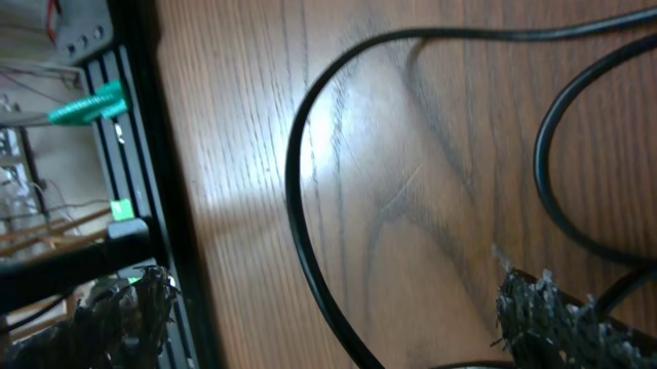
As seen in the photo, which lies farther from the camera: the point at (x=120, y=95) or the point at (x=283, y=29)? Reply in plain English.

The point at (x=120, y=95) is farther.

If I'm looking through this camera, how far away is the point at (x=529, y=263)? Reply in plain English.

Estimated at 164 mm.

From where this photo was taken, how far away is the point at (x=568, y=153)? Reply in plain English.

Roughly 151 mm.

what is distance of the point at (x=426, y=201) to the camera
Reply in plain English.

I'd say 181 mm.

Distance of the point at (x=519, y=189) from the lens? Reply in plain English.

Roughly 161 mm.

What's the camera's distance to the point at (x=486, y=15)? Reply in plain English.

Maybe 157 mm.

